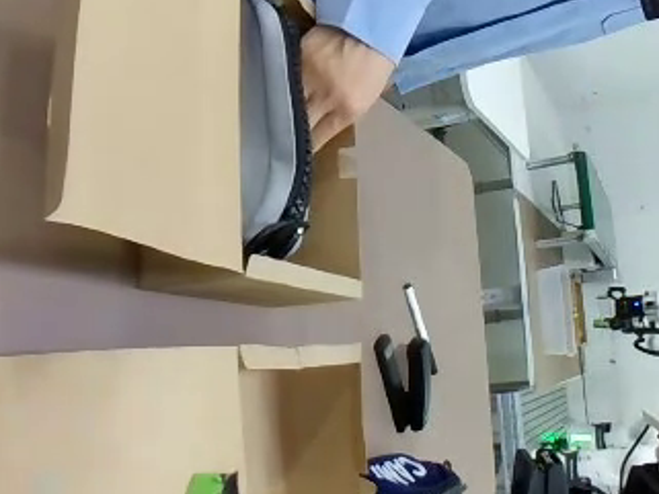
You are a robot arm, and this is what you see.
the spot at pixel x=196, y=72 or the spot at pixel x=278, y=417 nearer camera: The spot at pixel x=196, y=72.
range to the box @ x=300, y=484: 62.4 centimetres.
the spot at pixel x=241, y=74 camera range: 50.7 centimetres.
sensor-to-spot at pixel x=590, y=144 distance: 361.8 centimetres.
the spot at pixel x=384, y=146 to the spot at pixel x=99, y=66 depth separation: 60.8 centimetres.
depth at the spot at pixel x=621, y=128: 355.9 centimetres.
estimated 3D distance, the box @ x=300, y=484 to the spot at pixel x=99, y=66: 42.1 centimetres.
